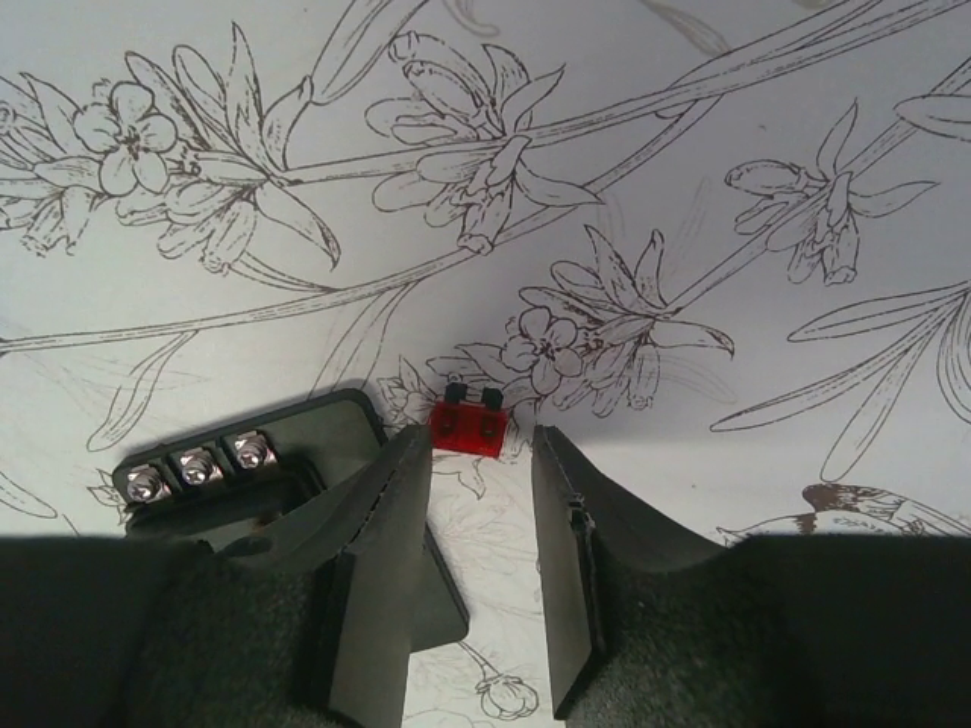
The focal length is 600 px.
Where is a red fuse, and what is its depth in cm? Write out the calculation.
Position in the image: (471, 428)
Edge pixels: (430, 412), (507, 425)
Size in pixels = √((507 - 430)² + (425 - 412)²) = 78 px
Real size ≈ 1.9 cm
Depth = focal length × real size / size in pixels = 600 × 1.9 / 78 = 14.6 cm
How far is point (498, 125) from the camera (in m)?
0.125
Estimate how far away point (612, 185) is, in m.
0.130
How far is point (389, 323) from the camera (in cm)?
14.2
